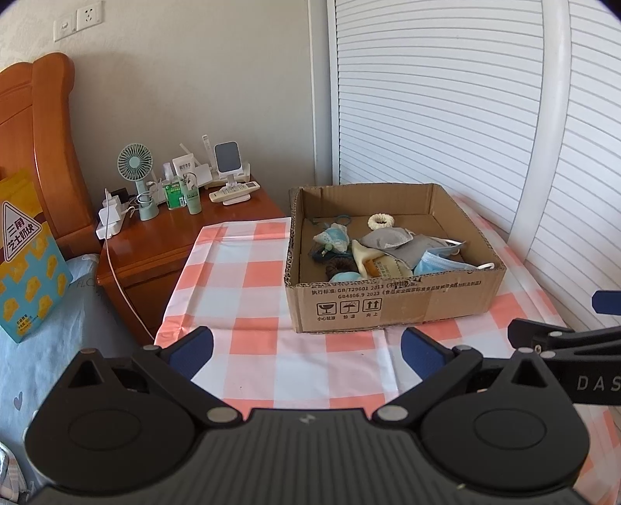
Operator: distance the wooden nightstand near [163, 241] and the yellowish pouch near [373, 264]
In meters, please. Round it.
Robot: That's roughly 0.49 m.
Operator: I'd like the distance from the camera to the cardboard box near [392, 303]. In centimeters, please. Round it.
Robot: Somewhere near 30 cm.
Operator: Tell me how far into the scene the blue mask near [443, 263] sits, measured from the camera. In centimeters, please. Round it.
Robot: Looks like 32 cm.
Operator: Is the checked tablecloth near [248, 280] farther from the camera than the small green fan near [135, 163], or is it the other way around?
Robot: The small green fan is farther.
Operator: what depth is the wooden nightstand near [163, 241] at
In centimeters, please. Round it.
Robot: It's about 62 cm away.
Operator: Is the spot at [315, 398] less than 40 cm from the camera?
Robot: yep
